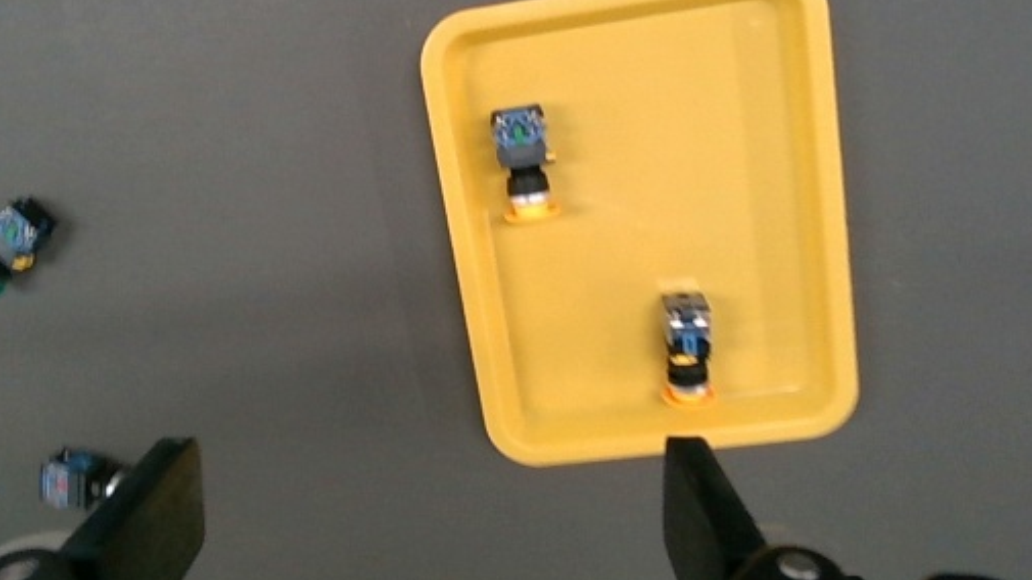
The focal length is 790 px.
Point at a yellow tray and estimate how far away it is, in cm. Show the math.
Position in the image: (683, 90)
Edge pixels: (454, 251), (842, 190)
Apparent size = √((842 − 454)² + (251 − 190)²) = 393 px
Physical size ≈ 26.4 cm
Distance from the camera = focal length × physical size / apparent size = 790 × 26.4 / 393 = 53.1 cm
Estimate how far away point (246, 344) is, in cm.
62.2
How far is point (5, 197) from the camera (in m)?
0.617
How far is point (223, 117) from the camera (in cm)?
58.5
